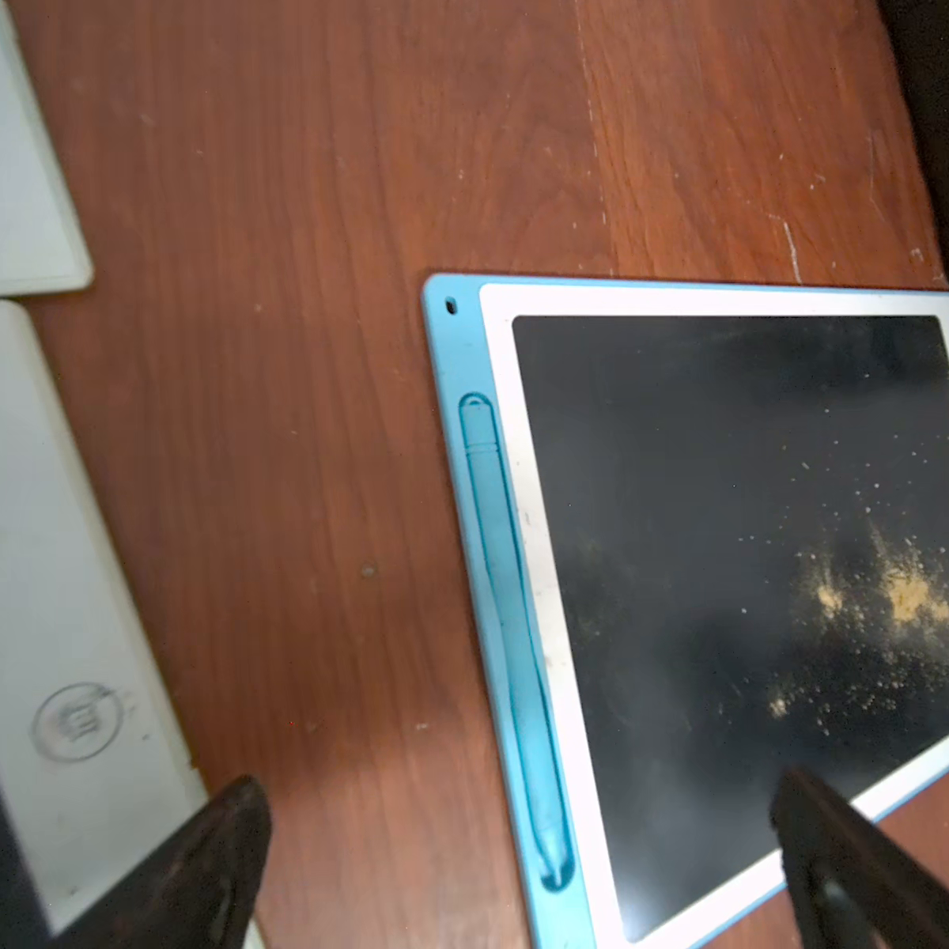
tool tip to the blue stylus at pixel (508,626), distance please Answer: 2.1 in
